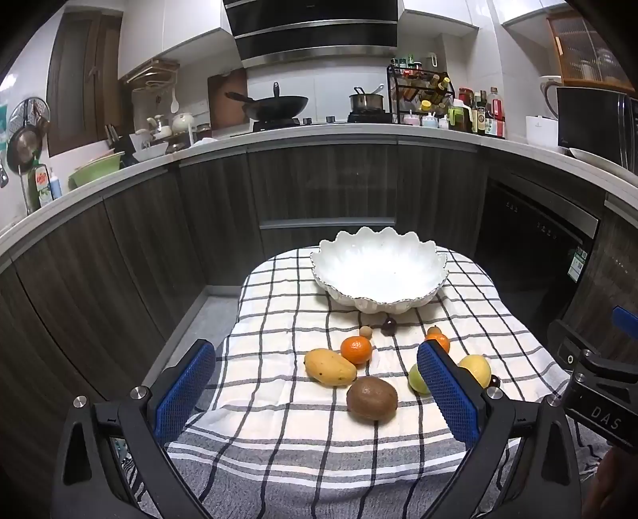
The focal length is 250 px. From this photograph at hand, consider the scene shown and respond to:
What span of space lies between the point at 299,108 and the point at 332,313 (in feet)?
3.378

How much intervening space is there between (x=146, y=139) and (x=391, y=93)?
1.537 metres

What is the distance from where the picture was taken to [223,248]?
113.9 cm

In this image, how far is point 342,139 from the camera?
0.832 metres

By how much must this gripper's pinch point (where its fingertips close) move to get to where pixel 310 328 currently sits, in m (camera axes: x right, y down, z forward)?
(-0.011, 0.067, 0.298)

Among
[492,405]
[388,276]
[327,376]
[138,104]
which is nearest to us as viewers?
[492,405]

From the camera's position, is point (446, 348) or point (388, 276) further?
point (388, 276)

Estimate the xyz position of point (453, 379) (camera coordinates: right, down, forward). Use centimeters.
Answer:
(5.2, 4.1, 7.6)

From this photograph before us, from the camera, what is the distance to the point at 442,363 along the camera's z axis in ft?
0.284

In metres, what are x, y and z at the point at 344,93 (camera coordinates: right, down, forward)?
(0.165, -1.042, 1.160)

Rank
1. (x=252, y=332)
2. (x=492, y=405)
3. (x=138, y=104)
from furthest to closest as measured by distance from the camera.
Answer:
(x=138, y=104) > (x=252, y=332) > (x=492, y=405)

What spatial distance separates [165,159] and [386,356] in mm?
1100

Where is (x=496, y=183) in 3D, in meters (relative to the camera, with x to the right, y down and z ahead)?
(0.703, -0.340, 0.720)

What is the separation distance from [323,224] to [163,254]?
716 millimetres

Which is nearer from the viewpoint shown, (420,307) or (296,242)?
(420,307)

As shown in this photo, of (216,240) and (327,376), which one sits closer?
(327,376)

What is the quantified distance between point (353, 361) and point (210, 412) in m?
0.221

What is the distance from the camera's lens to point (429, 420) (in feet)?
0.829

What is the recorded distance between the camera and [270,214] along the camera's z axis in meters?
1.030

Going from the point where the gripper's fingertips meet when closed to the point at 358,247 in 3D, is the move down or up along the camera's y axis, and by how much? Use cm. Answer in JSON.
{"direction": "up", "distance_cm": 9.4}

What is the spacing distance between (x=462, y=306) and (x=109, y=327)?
3.354 feet

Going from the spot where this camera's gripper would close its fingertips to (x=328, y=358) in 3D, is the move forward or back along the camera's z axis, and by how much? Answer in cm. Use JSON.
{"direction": "forward", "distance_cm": 19.7}

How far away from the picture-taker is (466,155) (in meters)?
0.786

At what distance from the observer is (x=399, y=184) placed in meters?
0.902

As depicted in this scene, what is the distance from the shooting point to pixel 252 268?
3.904ft

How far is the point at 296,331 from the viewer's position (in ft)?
1.393

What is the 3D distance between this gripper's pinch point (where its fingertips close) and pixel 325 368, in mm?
210
